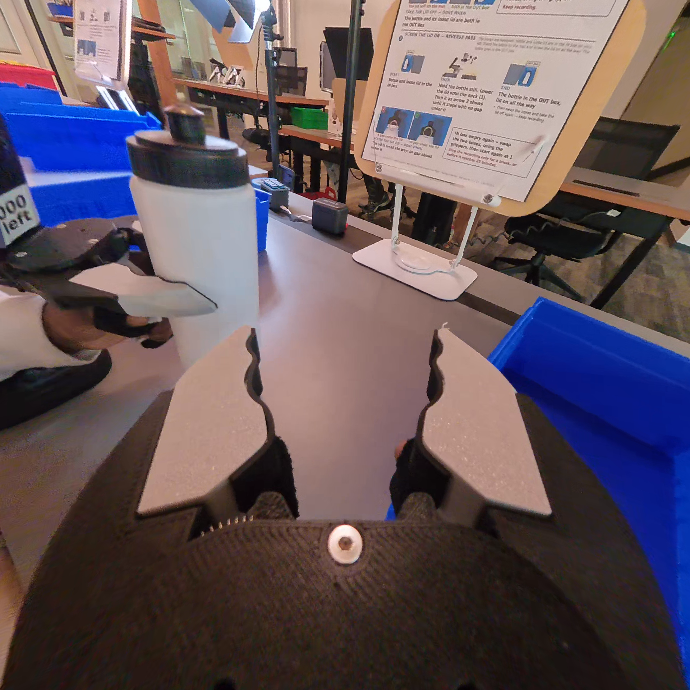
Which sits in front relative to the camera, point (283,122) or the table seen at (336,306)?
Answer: table seen at (336,306)
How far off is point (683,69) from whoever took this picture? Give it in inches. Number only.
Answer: 155.0
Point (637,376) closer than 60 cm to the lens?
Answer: Yep
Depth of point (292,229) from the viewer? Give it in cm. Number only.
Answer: 66.5
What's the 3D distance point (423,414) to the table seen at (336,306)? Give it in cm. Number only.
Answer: 38.7
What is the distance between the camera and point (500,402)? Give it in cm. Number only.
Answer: 8.5
